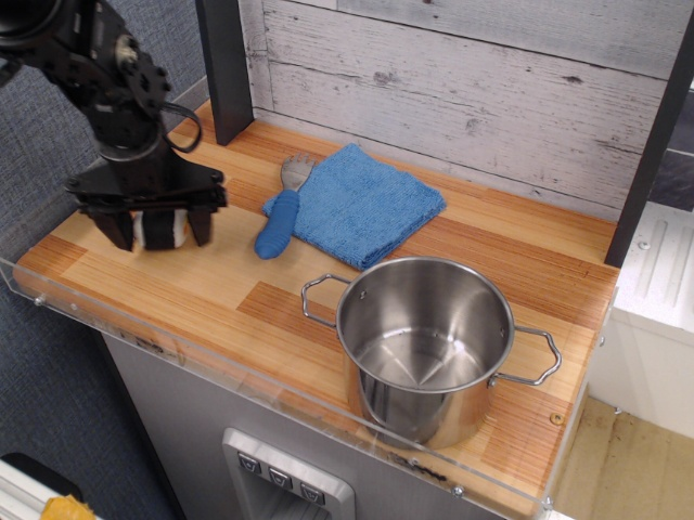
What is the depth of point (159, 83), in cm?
38.7
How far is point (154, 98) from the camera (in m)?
0.381
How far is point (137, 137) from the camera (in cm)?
38.4
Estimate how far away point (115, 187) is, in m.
0.434
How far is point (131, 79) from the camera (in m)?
0.346
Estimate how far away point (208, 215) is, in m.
0.451
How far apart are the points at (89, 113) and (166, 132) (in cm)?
7.7
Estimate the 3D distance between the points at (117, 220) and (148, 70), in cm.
13.4
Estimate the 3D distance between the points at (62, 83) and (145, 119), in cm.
4.9
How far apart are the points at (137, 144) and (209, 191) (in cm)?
6.8
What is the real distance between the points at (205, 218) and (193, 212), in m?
0.010
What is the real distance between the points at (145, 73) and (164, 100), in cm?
3.4
